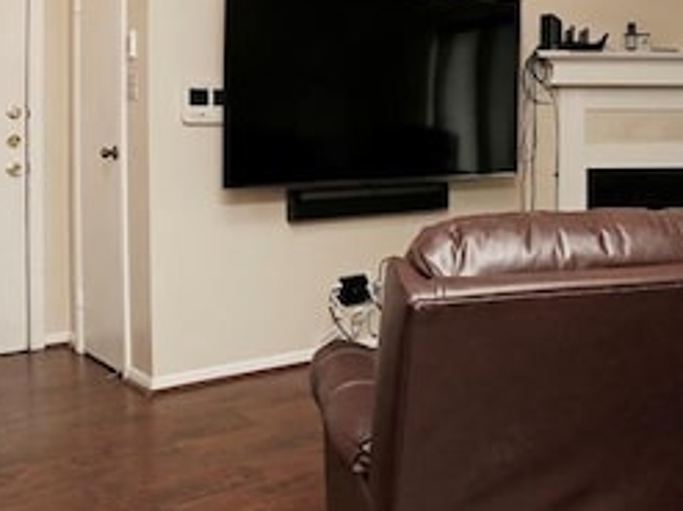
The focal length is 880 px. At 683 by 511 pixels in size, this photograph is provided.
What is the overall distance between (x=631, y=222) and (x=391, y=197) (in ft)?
10.1

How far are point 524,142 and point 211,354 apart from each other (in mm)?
2070

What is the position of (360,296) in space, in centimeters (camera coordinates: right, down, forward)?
(12, 19, 443)

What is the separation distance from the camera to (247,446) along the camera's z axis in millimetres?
3362

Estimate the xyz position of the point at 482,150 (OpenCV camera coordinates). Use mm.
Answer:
(755, -558, 4634)

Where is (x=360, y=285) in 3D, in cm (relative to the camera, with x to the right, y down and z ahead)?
(12, 14, 443)

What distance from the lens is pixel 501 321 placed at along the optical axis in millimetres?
1295

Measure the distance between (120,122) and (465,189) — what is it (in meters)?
1.77

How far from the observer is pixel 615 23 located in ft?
16.3

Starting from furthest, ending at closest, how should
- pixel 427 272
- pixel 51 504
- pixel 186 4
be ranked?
1. pixel 186 4
2. pixel 51 504
3. pixel 427 272

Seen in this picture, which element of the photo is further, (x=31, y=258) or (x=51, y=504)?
(x=31, y=258)

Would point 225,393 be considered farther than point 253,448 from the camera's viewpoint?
Yes

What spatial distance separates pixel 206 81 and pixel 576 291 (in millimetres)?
2961

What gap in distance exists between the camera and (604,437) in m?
1.45

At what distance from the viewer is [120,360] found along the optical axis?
14.3ft

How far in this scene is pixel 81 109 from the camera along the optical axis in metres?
4.69

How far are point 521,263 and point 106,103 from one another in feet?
11.0

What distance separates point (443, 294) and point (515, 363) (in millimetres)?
174

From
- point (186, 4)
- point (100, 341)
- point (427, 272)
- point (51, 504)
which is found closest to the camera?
point (427, 272)

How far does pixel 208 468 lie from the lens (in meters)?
3.18

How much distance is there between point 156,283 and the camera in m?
3.99

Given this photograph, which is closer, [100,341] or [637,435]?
[637,435]

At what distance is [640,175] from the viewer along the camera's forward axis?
494 centimetres
